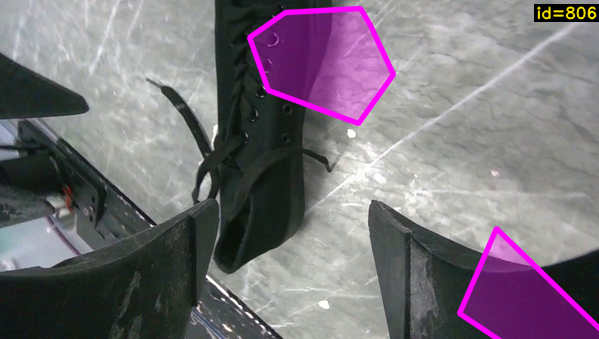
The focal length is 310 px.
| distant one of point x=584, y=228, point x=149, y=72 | Point x=149, y=72. |
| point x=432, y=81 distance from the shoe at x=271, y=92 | 10.4cm. |
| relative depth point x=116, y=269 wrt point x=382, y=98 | -14.4cm. |
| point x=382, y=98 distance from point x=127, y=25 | 27.6cm. |
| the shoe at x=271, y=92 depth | 19.5cm. |
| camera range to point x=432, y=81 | 19.7cm. |
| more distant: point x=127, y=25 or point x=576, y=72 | Point x=127, y=25. |
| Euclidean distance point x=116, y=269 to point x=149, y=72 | 29.7cm. |
